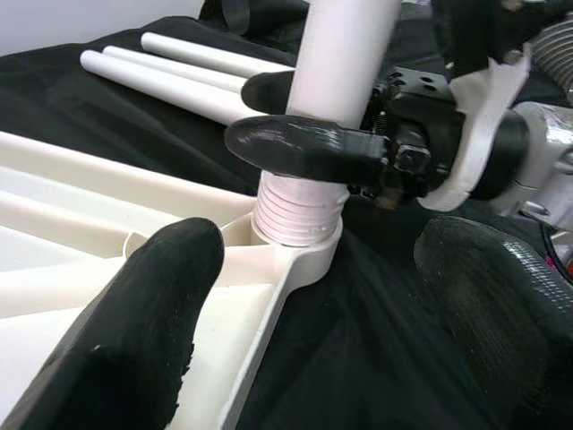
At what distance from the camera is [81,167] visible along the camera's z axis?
27.7 centimetres

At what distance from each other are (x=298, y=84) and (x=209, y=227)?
10.5cm

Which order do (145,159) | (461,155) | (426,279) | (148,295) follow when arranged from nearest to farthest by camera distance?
(148,295) < (426,279) < (461,155) < (145,159)

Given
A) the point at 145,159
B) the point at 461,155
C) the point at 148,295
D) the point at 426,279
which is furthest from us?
the point at 145,159

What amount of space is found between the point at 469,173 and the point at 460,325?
10.1 centimetres

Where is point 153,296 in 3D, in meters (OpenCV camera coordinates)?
(-0.024, 0.015, 0.064)

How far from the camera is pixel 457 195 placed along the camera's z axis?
6.72 inches

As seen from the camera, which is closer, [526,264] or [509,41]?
[526,264]

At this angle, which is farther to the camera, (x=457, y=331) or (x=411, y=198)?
(x=411, y=198)

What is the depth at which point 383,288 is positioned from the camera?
0.765 ft

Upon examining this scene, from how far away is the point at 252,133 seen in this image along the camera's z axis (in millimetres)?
158

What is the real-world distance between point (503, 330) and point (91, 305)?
74 mm

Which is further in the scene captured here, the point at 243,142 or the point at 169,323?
the point at 243,142

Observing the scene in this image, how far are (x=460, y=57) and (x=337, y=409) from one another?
0.167 metres

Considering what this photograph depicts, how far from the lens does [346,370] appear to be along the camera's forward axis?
189 mm

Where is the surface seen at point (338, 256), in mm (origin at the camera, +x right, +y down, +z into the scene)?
(34, 29, 251)

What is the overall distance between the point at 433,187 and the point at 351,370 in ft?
0.340

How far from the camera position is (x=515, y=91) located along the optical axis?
13.7 cm

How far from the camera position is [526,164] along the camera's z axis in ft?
0.580

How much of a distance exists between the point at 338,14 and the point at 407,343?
0.564ft

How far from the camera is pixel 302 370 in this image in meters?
0.188

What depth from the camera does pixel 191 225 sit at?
0.090 meters

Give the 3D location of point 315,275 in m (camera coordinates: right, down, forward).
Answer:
(0.016, 0.038, 0.226)
